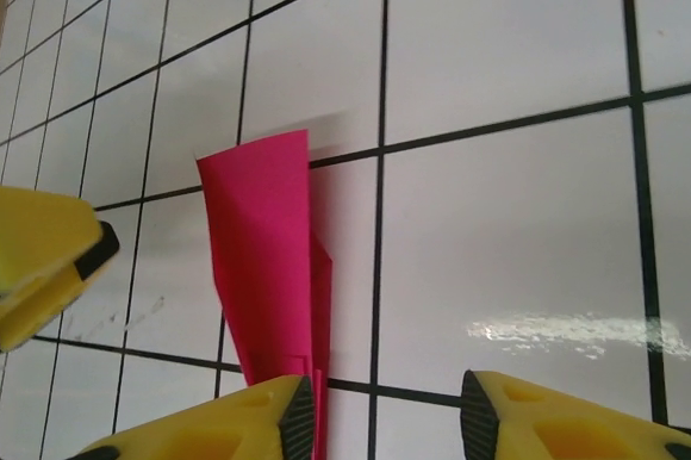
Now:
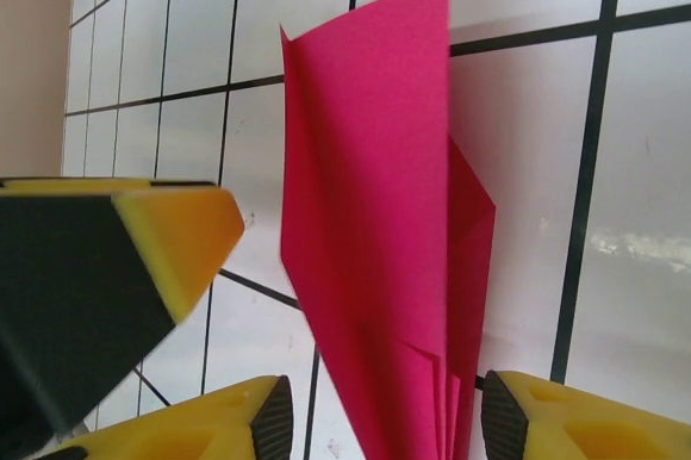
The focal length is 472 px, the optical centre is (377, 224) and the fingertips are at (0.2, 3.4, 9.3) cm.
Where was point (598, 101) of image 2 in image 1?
[380, 193]
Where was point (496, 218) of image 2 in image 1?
[332, 268]
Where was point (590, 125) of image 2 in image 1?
[378, 210]
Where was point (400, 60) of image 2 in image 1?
[278, 173]
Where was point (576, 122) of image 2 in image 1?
[369, 208]
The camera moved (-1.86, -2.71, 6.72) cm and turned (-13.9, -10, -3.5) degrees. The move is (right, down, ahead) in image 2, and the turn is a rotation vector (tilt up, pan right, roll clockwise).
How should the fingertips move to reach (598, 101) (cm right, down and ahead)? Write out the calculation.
In image 1: (380, 193)
Lens distortion: small
With the camera's turn undone = (380, 193) rotated by (13.9, 10, 3.5) degrees = (472, 75)
Parallax in x = 472 - 598 = -126 px
Pixels from centre = 472 - 377 = 95 px
Depth = (focal length * move right - pixels from centre * move ahead) / parallax = (472 * (-1.86) - 95 * 6.72) / (-126) = (-877.92 - 638.4) / (-126) = -1516.32 / (-126) = 12.0 cm
Right of the camera = (x - centre x) * depth / focal length = (598 - 377) * 12.0 / 472 = 5.6 cm
Down from the camera = (y - centre y) * depth / focal length = (101 - 224) * 12.0 / 472 = -3.1 cm
Offset = (right, down, depth) - fingertips = (5.6, -3.1, 12.0) - (0.2, 3.4, 9.3) = (5.4, -6.5, 2.7) cm
Would closing now pinch that exact spot? no
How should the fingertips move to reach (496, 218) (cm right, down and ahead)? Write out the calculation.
In image 1: (332, 268)
Lens distortion: small
With the camera's turn undone = (332, 268) rotated by (13.9, 10, 3.5) degrees = (416, 152)
Parallax in x = 416 - 496 = -80 px
Pixels from centre = 416 - 377 = 39 px
Depth = (focal length * move right - pixels from centre * move ahead) / parallax = (472 * (-1.86) - 39 * 6.72) / (-80) = (-877.92 - 262.08) / (-80) = -1140 / (-80) = 14.2 cm
Right of the camera = (x - centre x) * depth / focal length = (496 - 377) * 14.2 / 472 = 3.6 cm
Down from the camera = (y - centre y) * depth / focal length = (218 - 224) * 14.2 / 472 = -0.2 cm
Offset = (right, down, depth) - fingertips = (3.6, -0.2, 14.2) - (0.2, 3.4, 9.3) = (3.4, -3.6, 4.9) cm
Would closing now pinch that exact spot? no
